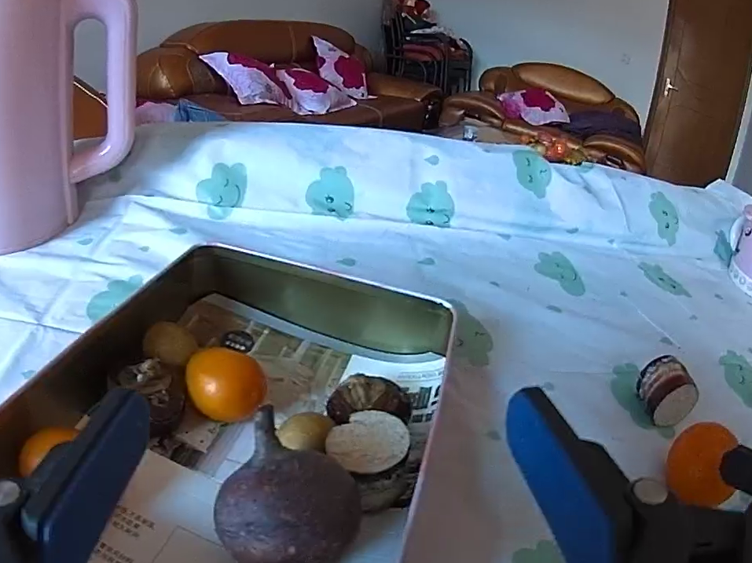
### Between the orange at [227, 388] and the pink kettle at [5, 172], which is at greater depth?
the pink kettle

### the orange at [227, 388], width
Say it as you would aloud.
thirty-seven millimetres

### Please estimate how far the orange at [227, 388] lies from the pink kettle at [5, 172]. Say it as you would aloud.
two hundred fifty millimetres

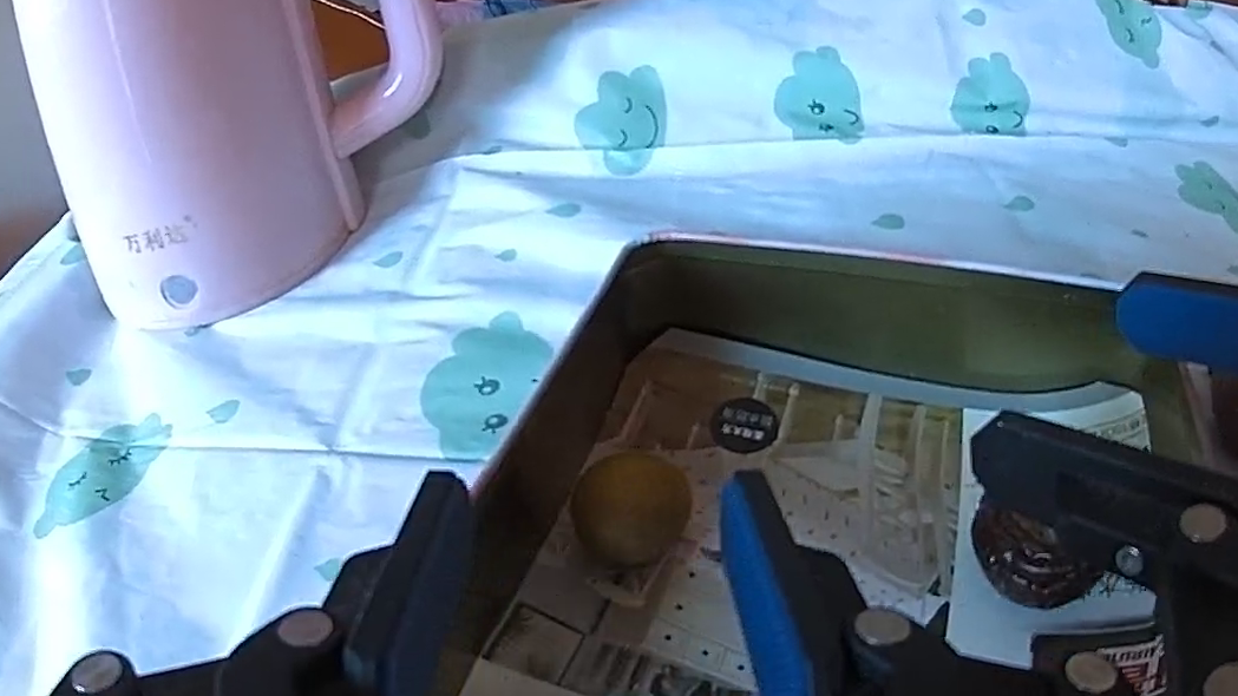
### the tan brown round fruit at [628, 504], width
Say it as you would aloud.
twenty-eight millimetres

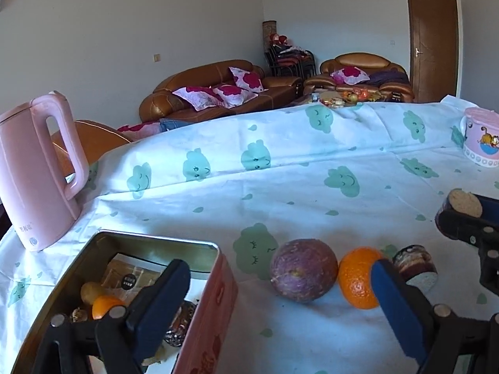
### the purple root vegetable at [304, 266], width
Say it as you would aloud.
forty-seven millimetres

